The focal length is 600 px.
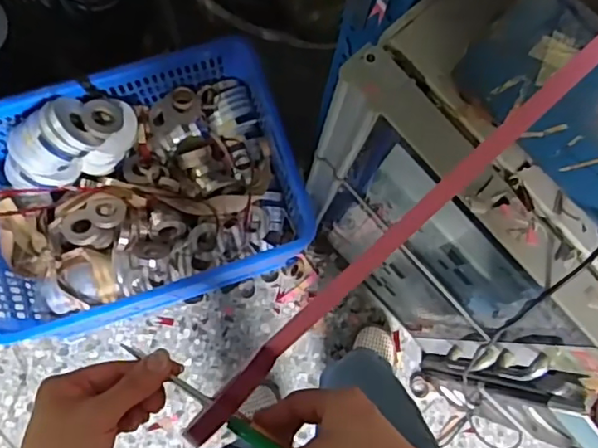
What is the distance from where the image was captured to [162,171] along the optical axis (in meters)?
1.23

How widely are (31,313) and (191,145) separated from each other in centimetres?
46.8

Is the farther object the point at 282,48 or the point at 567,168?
the point at 282,48

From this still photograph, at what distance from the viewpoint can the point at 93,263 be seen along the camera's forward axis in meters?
1.19

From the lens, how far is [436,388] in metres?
1.34

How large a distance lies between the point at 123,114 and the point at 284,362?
0.63 metres

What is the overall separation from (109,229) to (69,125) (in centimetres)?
21.9

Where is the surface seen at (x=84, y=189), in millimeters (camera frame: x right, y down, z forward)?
(-426, -65, 1215)

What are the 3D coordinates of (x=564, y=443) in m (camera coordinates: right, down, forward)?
(0.392, 0.324, 0.849)

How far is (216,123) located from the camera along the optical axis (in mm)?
1261

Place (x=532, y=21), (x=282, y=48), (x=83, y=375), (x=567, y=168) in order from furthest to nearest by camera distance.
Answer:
(x=282, y=48) > (x=567, y=168) > (x=532, y=21) > (x=83, y=375)

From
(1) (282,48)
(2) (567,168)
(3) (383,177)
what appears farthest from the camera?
(1) (282,48)

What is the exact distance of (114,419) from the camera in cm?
39.0

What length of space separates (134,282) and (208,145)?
0.32m

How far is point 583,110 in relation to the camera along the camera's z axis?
49.4 cm

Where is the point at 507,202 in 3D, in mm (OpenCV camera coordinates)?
(204, -19, 584)

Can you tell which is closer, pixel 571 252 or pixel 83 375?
pixel 83 375

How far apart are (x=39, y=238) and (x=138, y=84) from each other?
35.7 cm

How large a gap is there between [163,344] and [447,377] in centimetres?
64.3

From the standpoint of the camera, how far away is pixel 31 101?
43.30 inches

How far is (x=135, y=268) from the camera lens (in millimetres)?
1199

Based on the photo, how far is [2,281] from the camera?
113.4cm
